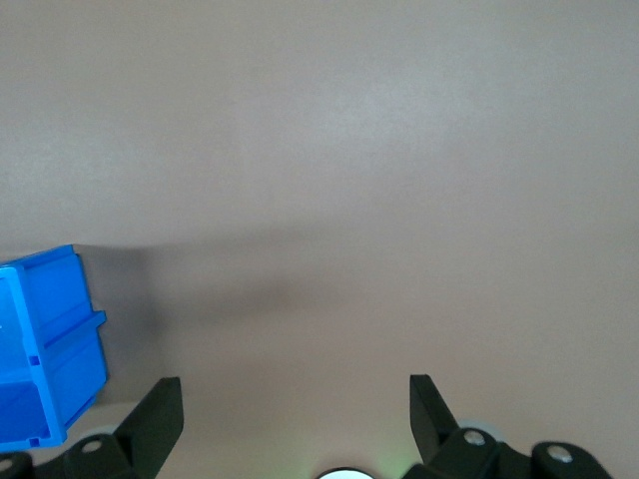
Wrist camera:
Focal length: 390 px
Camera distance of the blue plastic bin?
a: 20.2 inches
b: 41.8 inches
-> a: 20.2 inches
